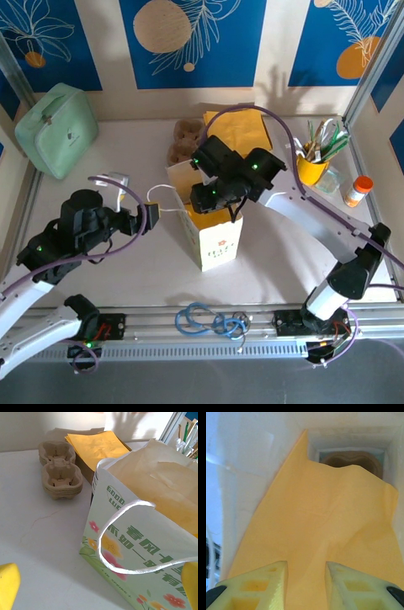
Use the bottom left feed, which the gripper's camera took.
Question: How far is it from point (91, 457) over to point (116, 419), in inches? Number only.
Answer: 10.3

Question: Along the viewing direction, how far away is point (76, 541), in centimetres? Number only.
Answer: 40.0

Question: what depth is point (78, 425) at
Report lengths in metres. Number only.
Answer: 0.611

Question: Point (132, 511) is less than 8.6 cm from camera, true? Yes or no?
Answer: No.

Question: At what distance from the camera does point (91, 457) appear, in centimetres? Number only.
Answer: 52.9

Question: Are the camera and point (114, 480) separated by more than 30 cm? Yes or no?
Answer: No.

